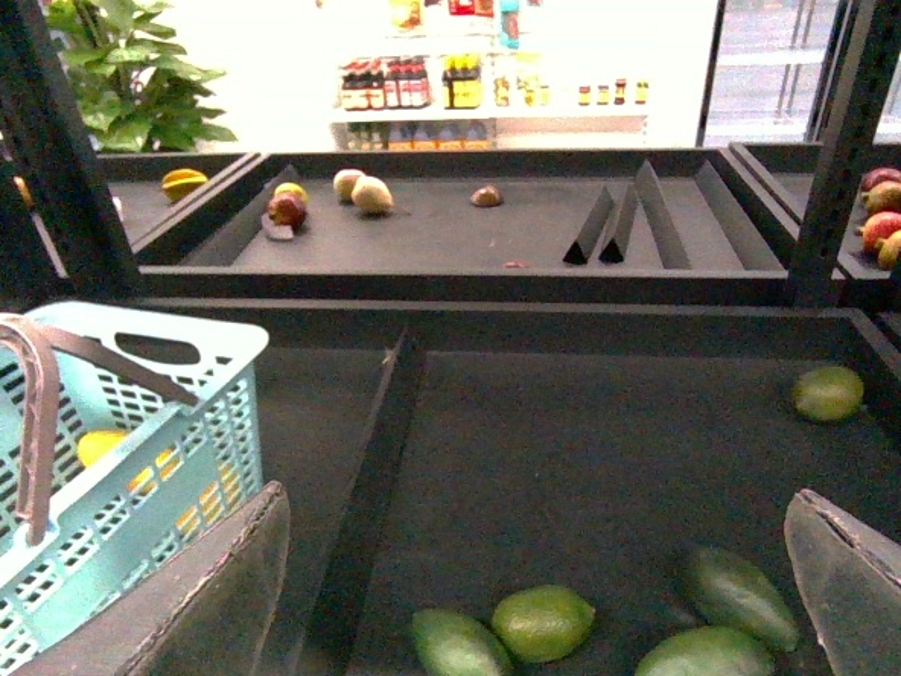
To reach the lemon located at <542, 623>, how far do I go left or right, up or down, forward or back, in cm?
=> Right: 3.5 centimeters, then down: 34.6 centimeters, then forward: 24.2 centimeters.
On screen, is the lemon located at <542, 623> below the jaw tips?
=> Yes.
